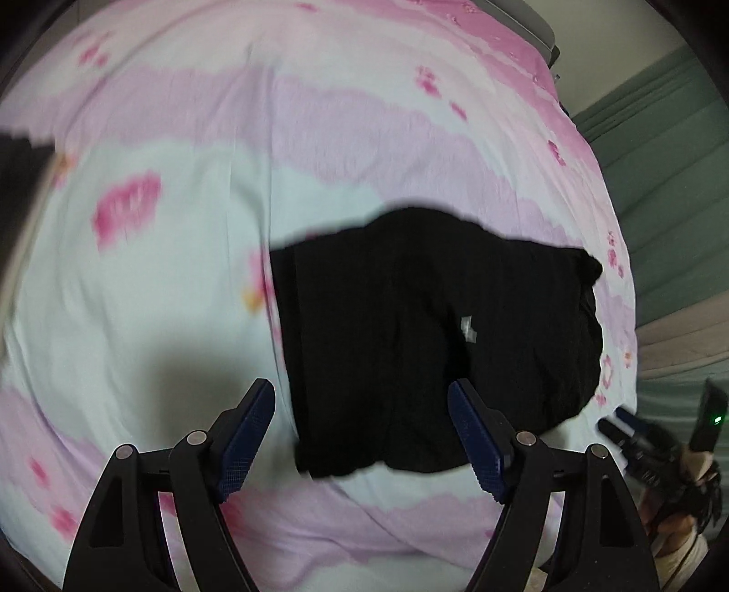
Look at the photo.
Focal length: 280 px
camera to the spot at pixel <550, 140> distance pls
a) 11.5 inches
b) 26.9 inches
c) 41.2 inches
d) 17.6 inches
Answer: d
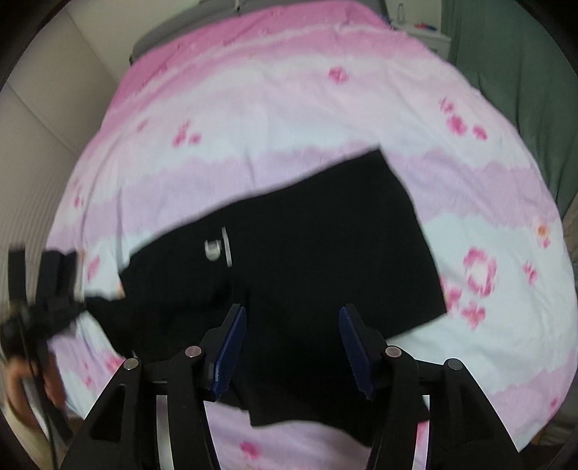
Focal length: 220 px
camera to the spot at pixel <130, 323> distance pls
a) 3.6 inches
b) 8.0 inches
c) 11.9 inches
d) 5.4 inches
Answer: c
